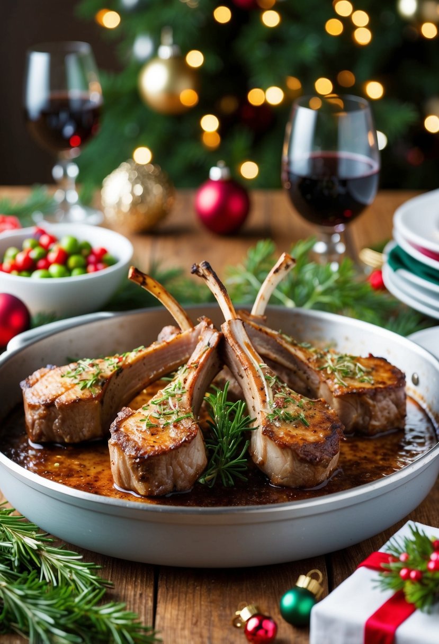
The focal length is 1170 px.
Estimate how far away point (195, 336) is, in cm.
86.6
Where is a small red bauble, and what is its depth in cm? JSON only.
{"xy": [222, 202], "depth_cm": 119.4}
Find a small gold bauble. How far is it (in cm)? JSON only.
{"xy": [168, 79], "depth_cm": 135.3}
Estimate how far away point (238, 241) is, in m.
1.209
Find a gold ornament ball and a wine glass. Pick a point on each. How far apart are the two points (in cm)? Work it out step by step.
Gold ornament ball: pixel (136, 197), depth ≈ 119.3 cm
Wine glass: pixel (63, 116), depth ≈ 123.2 cm
Gap in the image plane ≈ 12.0 cm
Depth gap = 123.2 - 119.3 = 3.9 cm
Straight-line distance = √(gap in the image plane² + depth gap²) = √(12.0² + 3.9²) = 12.6 cm
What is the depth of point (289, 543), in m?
0.745
